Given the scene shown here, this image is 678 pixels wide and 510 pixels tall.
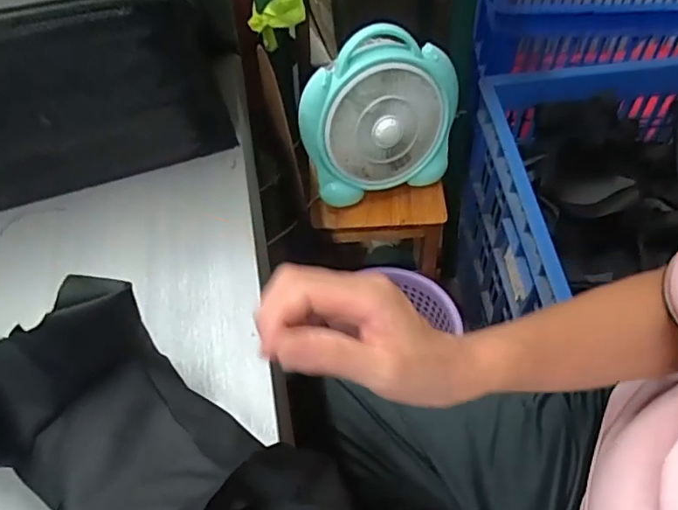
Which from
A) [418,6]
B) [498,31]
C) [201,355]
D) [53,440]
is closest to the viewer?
[53,440]

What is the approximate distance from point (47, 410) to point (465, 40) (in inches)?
39.74

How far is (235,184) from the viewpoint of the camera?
0.541 metres

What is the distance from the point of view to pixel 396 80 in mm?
822

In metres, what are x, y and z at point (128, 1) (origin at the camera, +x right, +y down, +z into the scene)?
(-0.151, -0.177, 0.434)

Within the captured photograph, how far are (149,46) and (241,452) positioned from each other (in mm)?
324

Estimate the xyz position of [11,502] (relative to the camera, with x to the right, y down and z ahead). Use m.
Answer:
(-0.228, 0.173, 0.363)

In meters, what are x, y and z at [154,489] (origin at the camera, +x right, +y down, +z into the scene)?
(-0.101, 0.129, 0.285)

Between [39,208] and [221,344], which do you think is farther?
[39,208]

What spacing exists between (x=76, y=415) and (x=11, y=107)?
262mm

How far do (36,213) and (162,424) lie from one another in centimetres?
30.3

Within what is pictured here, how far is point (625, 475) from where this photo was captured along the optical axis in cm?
37.3

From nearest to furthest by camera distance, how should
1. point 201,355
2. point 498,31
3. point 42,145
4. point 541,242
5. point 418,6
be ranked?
point 201,355 < point 42,145 < point 541,242 < point 418,6 < point 498,31

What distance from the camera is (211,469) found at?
0.303 m

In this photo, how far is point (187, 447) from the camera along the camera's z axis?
0.314 m

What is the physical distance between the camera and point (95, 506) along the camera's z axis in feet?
0.898

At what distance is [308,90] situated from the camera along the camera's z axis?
2.620ft

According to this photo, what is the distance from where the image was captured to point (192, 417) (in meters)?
0.342

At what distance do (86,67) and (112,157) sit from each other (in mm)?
88

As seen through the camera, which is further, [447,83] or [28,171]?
[447,83]

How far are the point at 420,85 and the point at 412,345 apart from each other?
0.591 m

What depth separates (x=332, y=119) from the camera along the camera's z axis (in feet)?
2.719

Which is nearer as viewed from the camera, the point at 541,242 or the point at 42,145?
the point at 42,145
